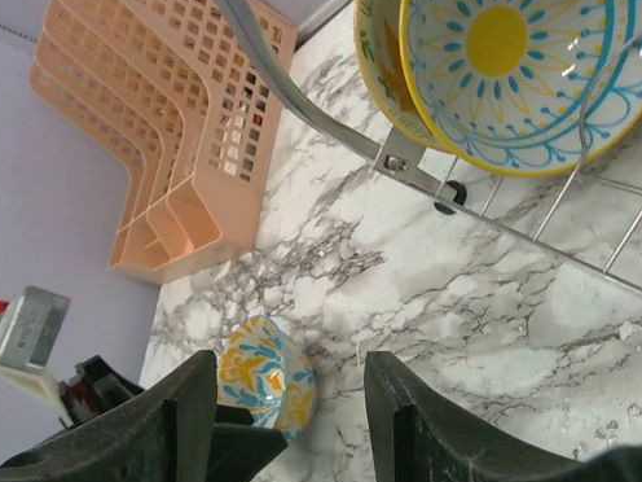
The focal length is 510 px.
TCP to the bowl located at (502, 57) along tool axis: 6.4 in
